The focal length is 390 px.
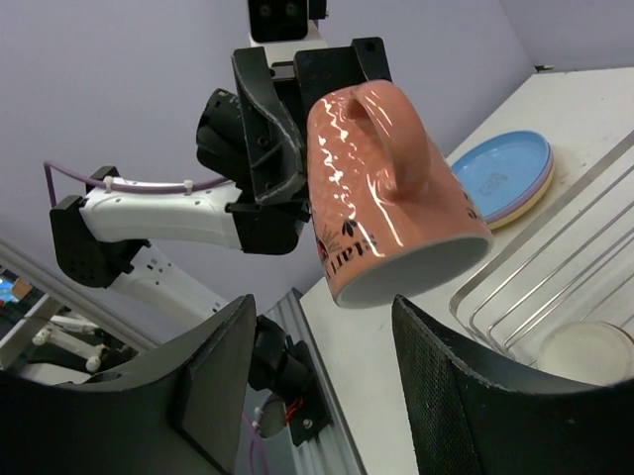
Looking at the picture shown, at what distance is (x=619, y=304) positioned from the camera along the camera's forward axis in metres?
0.394

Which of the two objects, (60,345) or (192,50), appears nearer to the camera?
(192,50)

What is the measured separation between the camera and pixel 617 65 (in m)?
0.687

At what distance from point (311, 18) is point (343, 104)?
0.163 m

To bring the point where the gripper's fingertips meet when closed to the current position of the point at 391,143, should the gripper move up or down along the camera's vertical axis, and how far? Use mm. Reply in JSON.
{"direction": "up", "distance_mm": 48}

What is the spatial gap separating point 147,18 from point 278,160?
592 mm

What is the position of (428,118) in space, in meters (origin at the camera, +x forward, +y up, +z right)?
(0.849, 0.274, 0.226)

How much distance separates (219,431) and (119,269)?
0.442 m

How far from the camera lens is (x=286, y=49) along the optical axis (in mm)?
277

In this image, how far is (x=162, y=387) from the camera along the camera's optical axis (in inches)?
2.50

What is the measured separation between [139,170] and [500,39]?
0.791 metres

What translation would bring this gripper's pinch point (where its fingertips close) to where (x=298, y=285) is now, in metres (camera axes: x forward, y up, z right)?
(0.769, -0.080, -0.060)

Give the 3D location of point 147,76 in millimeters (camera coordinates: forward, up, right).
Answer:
(672, 291, -310)

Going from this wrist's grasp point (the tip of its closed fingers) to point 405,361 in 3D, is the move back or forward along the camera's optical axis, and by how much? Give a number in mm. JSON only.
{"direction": "back", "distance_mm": 23}

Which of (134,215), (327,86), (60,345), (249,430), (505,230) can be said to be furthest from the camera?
(60,345)

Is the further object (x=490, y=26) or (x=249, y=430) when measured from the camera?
(x=490, y=26)

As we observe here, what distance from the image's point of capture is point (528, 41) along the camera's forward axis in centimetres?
82.0

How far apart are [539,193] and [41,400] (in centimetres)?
61.0

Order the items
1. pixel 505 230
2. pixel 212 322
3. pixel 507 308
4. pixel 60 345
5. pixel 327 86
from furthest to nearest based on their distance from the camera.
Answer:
pixel 60 345 → pixel 505 230 → pixel 507 308 → pixel 327 86 → pixel 212 322

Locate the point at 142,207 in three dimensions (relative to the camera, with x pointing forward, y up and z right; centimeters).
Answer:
(40.7, 3.8, -19.2)

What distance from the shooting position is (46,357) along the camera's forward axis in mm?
1448

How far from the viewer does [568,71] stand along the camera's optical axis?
74.9cm

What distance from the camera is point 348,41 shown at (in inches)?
29.72

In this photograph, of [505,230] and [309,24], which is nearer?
[309,24]

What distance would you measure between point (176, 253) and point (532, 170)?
0.683 metres

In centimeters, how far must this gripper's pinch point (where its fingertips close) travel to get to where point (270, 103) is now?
12.2

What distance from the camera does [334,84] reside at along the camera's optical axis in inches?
10.37
